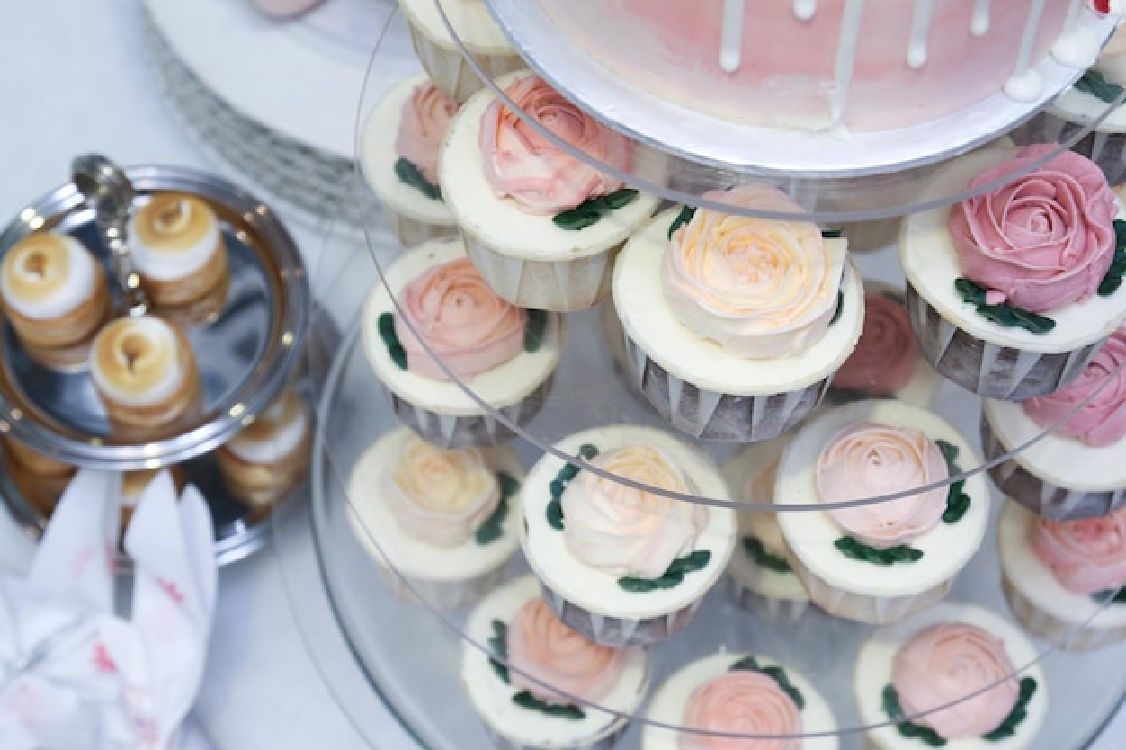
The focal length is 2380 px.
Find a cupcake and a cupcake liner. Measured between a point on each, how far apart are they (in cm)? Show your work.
Cupcake: at (736, 315), depth: about 67.2 cm
Cupcake liner: at (990, 358), depth: about 71.5 cm
Gap across the image: about 8.0 cm
Depth gap = 71.5 - 67.2 = 4.3 cm
Distance = sqrt(gap across the image^2 + depth gap^2) = sqrt(8.0^2 + 4.3^2) = 9.1 cm
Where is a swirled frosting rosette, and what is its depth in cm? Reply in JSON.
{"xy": [752, 276], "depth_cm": 68.0}
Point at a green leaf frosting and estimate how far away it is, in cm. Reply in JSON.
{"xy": [1002, 310], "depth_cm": 70.2}
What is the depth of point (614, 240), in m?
0.705
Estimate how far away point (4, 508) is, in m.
0.971
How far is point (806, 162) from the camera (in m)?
0.638
